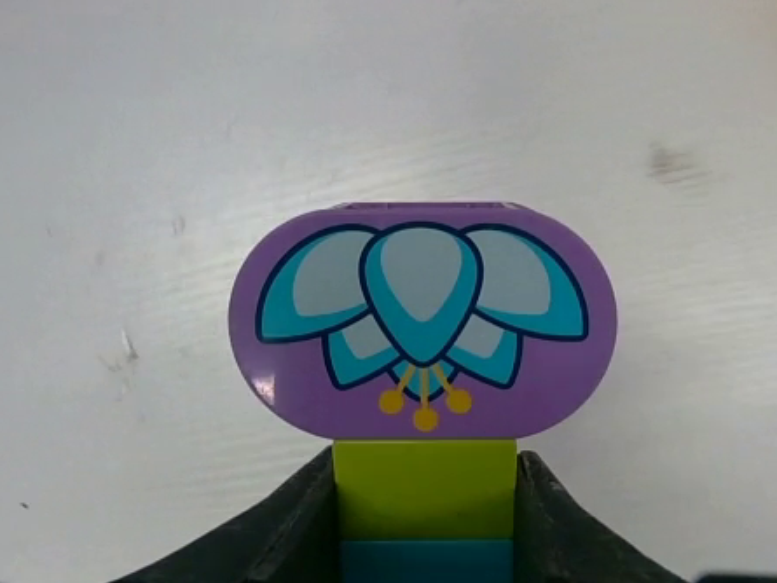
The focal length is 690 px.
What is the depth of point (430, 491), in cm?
12.0
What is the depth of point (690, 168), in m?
0.220
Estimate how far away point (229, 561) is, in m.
0.086
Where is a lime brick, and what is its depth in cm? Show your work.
Pixel: (400, 489)
Edges: (337, 489), (514, 489)
Apparent size = 514 - 337 = 177 px
Real size ≈ 3.1 cm
Depth = focal length · real size / apparent size = 690 · 3.1 / 177 = 12.1 cm
